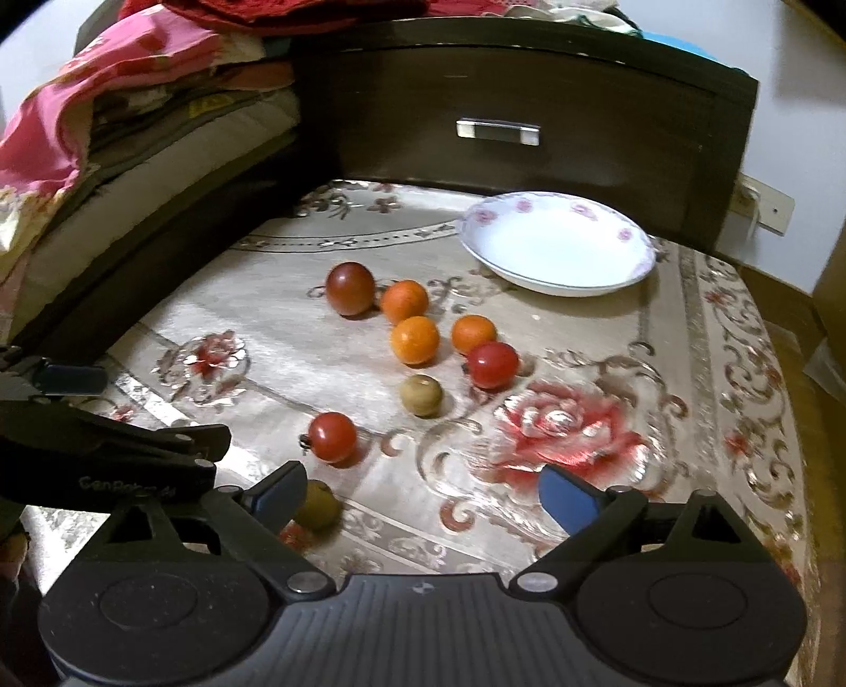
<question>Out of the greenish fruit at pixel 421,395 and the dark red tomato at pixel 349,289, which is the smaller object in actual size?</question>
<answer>greenish fruit</answer>
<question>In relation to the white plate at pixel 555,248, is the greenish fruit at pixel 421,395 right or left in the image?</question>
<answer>left</answer>
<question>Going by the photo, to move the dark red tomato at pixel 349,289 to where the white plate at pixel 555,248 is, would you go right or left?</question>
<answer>right</answer>
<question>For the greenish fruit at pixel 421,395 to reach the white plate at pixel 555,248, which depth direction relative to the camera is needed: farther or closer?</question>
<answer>farther</answer>
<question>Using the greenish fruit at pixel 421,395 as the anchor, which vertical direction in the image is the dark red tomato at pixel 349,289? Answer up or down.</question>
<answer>up</answer>
